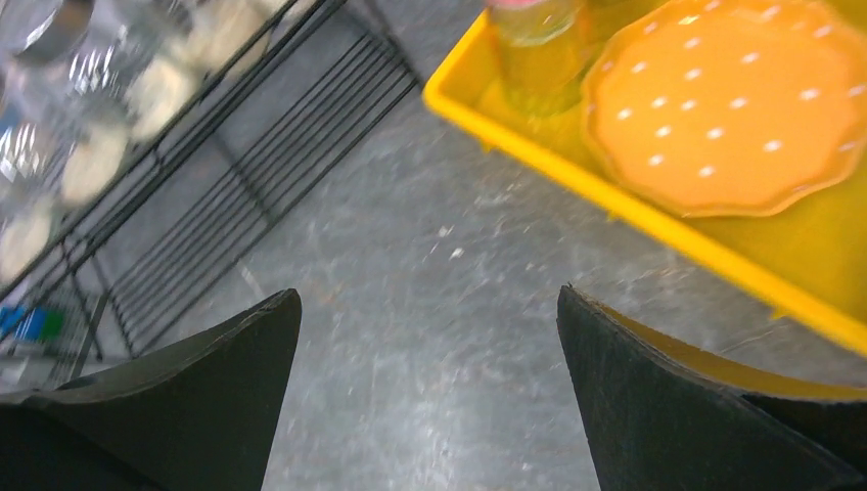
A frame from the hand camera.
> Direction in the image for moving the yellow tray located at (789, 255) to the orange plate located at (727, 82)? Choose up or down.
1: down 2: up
2
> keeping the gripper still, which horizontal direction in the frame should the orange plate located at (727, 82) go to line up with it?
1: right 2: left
2
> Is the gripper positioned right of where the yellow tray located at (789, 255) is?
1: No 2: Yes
1
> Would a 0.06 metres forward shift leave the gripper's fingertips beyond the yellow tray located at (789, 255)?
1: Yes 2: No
2
